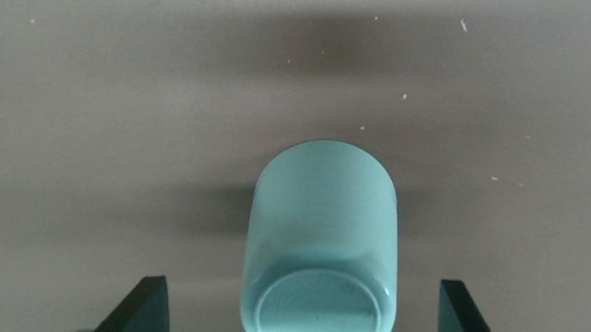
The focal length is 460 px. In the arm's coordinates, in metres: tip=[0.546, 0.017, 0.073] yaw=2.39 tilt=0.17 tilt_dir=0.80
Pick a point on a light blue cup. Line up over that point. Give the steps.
Light blue cup: at (318, 300)
Spot straight below the gripper: (308, 290)
Gap right in the picture ≈ 0.004 m
Gap up in the picture ≈ 0.003 m
Picture right, in the arm's axes = (cos(yaw), sin(yaw)) = (cos(2.39), sin(2.39)) = (-0.731, 0.683)
Picture up, in the arm's axes = (-sin(yaw), cos(yaw)) = (-0.683, -0.731)
Move = gap right × picture right + gap up × picture up = 0.004 × (-0.731, 0.683) + 0.003 × (-0.683, -0.731) = (-0.005, 0.001) m
Target = tip + move = (0.546, 0.017) + (-0.005, 0.001) = (0.541, 0.018) m
Length of the move = √((-0.005)² + 0.001²) = 0.005 m
Lined up before moving (within 0.02 m)? 0.005 < 0.02, so yes
